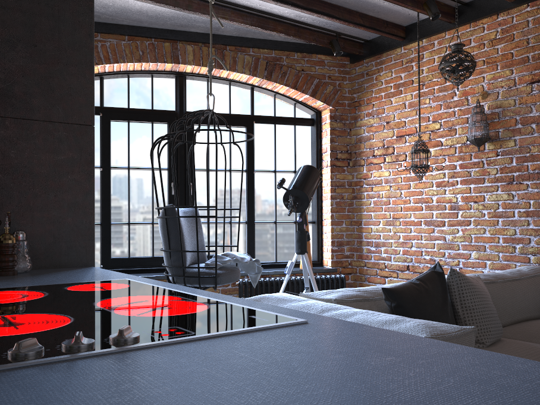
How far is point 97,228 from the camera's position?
40560mm

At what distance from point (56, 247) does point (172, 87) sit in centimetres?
4228

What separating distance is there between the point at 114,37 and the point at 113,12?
315 millimetres

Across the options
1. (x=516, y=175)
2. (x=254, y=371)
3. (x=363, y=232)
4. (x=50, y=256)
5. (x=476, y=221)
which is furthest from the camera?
(x=363, y=232)

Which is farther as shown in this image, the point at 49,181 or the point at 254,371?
the point at 49,181

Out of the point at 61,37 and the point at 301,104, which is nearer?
the point at 61,37

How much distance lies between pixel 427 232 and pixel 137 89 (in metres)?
40.1

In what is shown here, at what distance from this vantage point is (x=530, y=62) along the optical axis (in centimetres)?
387

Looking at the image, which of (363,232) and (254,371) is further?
(363,232)

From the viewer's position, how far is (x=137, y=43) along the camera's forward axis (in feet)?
15.3

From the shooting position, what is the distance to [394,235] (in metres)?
4.88

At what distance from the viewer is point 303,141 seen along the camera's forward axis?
43.1 metres

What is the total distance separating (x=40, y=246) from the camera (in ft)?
5.79

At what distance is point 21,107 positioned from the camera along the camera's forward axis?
68.7 inches

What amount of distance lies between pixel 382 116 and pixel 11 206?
391 centimetres

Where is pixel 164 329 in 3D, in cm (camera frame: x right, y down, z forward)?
(-15, 18, 75)

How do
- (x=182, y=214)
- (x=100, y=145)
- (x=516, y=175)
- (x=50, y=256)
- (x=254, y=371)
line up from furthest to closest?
1. (x=100, y=145)
2. (x=516, y=175)
3. (x=182, y=214)
4. (x=50, y=256)
5. (x=254, y=371)

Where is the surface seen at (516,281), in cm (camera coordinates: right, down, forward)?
(150, 48, 320)

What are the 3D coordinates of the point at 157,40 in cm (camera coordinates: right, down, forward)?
(-102, -146, 477)

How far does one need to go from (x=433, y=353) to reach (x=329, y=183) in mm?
4700

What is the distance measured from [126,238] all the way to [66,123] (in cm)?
4082

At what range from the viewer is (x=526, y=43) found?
12.8 ft

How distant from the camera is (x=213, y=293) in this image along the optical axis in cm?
115
